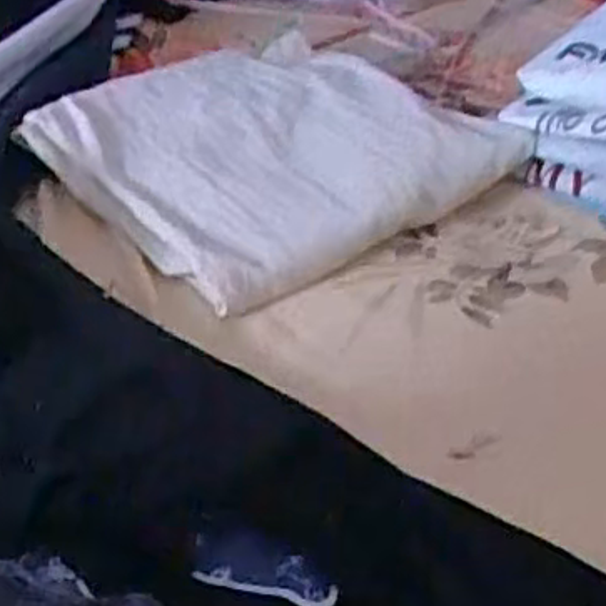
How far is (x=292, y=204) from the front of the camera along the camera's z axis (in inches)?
27.44

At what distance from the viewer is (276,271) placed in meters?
0.655

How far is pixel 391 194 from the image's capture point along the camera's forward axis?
72.0 centimetres

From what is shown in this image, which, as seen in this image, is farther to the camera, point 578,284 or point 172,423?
point 578,284

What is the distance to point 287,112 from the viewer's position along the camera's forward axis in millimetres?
788

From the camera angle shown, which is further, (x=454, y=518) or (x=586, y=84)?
(x=586, y=84)

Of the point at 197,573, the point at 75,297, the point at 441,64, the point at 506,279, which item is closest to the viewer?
the point at 197,573

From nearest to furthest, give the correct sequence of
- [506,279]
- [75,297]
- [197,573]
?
1. [197,573]
2. [75,297]
3. [506,279]

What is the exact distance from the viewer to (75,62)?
0.937 meters

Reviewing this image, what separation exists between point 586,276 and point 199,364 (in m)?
0.288

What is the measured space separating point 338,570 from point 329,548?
0.45 inches

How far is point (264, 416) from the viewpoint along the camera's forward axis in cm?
53.5

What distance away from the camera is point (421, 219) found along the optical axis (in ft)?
2.386

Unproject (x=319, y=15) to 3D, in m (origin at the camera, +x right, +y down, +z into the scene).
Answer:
(0.017, -0.287, 1.036)

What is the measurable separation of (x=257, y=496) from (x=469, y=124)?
16.39 inches

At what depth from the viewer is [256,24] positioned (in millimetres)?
1037

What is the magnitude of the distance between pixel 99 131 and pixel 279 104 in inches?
5.99

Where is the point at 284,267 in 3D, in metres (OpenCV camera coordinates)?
(-0.012, -0.022, 0.660)

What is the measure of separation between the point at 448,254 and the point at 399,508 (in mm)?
261

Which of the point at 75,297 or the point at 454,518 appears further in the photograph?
the point at 75,297

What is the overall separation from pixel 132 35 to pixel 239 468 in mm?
629

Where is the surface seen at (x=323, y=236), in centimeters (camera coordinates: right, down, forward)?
(1.3, -4.4, 68.6)

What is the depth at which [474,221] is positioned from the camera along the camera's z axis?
0.745 m
